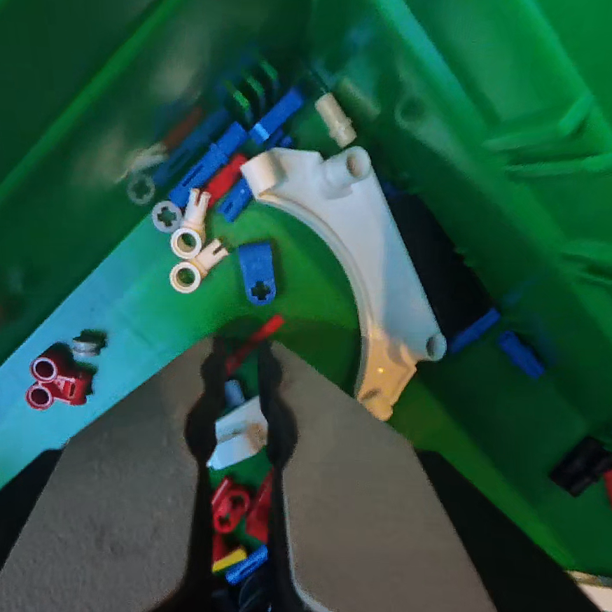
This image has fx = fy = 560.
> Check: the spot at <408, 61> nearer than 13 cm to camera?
Yes.
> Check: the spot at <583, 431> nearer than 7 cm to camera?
No.
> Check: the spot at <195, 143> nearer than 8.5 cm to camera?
No.
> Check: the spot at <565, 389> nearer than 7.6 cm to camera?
No.
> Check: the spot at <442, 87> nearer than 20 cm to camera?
Yes.
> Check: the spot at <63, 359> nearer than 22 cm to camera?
Yes.
